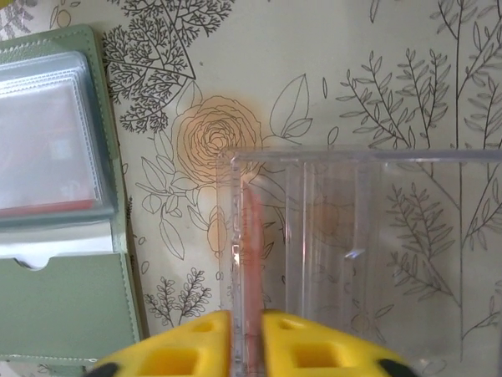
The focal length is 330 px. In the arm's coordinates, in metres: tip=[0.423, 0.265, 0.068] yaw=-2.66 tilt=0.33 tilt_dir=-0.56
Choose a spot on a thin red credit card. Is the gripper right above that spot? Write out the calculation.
Thin red credit card: pixel (252, 221)
Where the gripper would land: (264, 264)
Offset right in the image ~ -0.004 m
Offset up in the image ~ 0.020 m
Image right, in the arm's axes = (cos(yaw), sin(yaw)) = (cos(-2.66), sin(-2.66)) = (-0.886, -0.463)
Image up, in the arm's axes = (-sin(yaw), cos(yaw)) = (0.463, -0.886)
Move = offset right * image right + offset up * image up = -0.004 * (-0.886, -0.463) + 0.020 * (0.463, -0.886) = (0.013, -0.016) m
Goal = tip + move = (0.423, 0.265) + (0.013, -0.016) = (0.436, 0.249) m
Length of the move = sqrt(0.013**2 + (-0.016)**2) = 0.021 m
Lined up (within 0.02 m)? 0.021 >= 0.02, so no
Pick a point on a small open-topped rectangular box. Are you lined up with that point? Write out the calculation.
Small open-topped rectangular box: pixel (348, 250)
Where the gripper would land: (264, 264)
Offset right in the image ~ 0.035 m
Offset up in the image ~ 0.007 m
Image right, in the arm's axes = (cos(yaw), sin(yaw)) = (cos(-2.66), sin(-2.66)) = (-0.886, -0.463)
Image up, in the arm's axes = (-sin(yaw), cos(yaw)) = (0.463, -0.886)
Move = offset right * image right + offset up * image up = 0.035 * (-0.886, -0.463) + 0.007 * (0.463, -0.886) = (-0.028, -0.022) m
Goal = tip + move = (0.423, 0.265) + (-0.028, -0.022) = (0.395, 0.243) m
Length of the move = sqrt((-0.028)**2 + (-0.022)**2) = 0.036 m
Lined up (within 0.02 m)? 0.036 >= 0.02, so no
